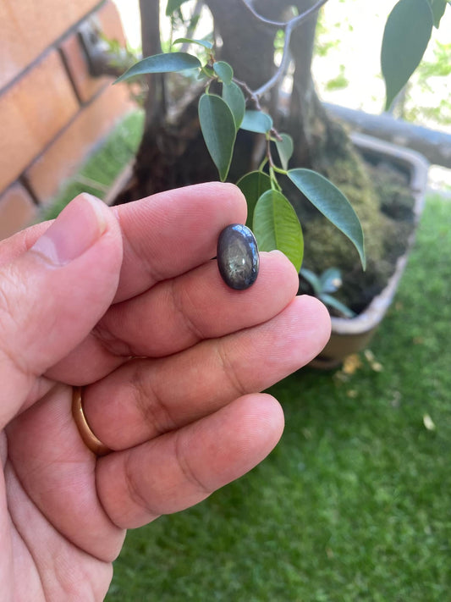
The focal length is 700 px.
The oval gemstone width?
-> 10 mm
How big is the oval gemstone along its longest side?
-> 16 mm
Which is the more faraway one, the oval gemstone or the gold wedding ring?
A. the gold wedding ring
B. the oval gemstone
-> A
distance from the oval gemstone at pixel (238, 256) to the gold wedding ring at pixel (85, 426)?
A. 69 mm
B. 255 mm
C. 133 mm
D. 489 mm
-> A
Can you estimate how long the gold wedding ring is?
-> 21 mm
